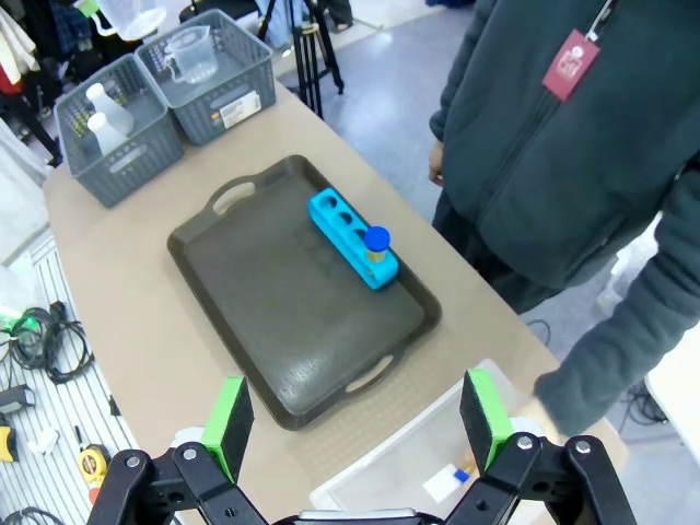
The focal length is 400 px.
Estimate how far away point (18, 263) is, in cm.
78.1
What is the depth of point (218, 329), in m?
0.558
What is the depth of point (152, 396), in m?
0.549
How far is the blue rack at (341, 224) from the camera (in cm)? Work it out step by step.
Actual size ≈ 17.4 cm
Opposite edges: (315, 195), (390, 280)
Size in the image = √((390 - 315)² + (280 - 195)²) = 113 px
Distance = focal length · actual size / size in the image = 400 · 17.4 / 113 = 61.6 cm
